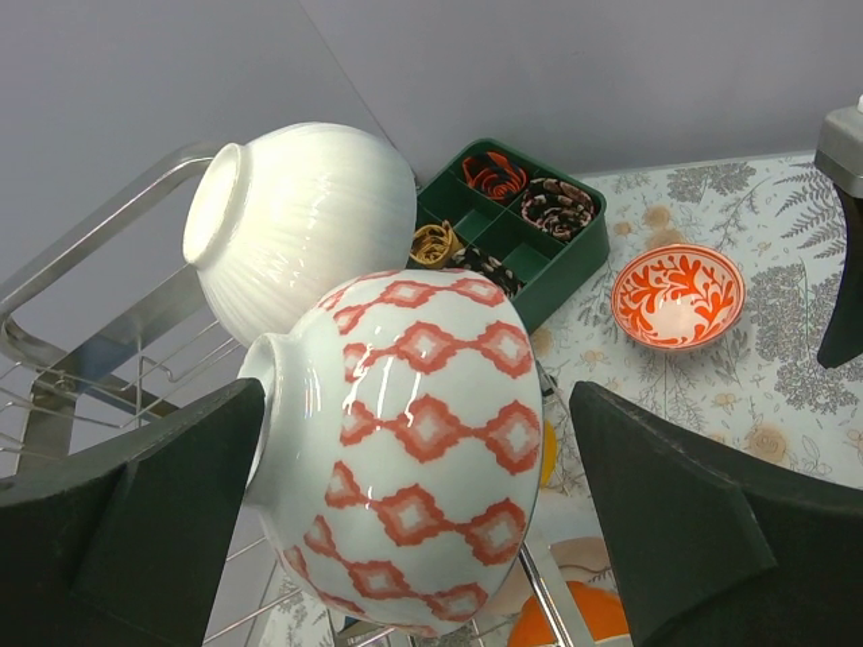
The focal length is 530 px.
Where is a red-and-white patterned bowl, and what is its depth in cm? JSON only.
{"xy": [678, 295], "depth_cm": 53.5}
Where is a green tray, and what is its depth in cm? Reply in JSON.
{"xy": [553, 268], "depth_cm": 54.8}
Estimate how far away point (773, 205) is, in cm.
55.2
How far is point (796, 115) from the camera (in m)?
0.569
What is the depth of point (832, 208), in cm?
52.3
